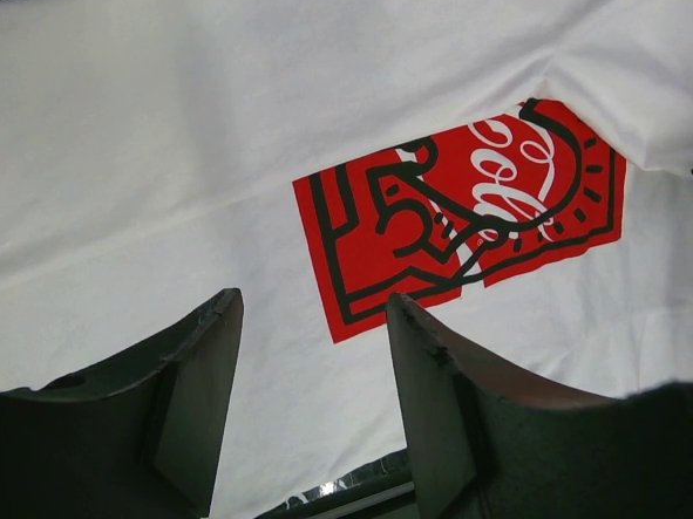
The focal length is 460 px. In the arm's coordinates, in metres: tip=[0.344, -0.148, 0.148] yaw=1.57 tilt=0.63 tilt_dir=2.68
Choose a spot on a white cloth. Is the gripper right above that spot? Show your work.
White cloth: at (134, 120)
Spot straight below the gripper: (245, 207)
Offset right in the picture ~ -0.057 m
Offset up in the picture ~ 0.051 m
Picture right, in the arm's axes = (cos(yaw), sin(yaw)) = (cos(1.57), sin(1.57)) = (0.001, 1.000)
Picture up, in the arm's axes = (-sin(yaw), cos(yaw)) = (-1.000, 0.001)
Move = offset right * picture right + offset up * picture up = -0.057 * (0.001, 1.000) + 0.051 * (-1.000, 0.001) = (-0.051, -0.057) m
Goal = tip + move = (0.344, -0.148) + (-0.051, -0.057) = (0.293, -0.205) m
Length of the move = sqrt((-0.051)**2 + (-0.057)**2) = 0.076 m
Lined up (within 0.02 m)? 0.076 >= 0.02, so no
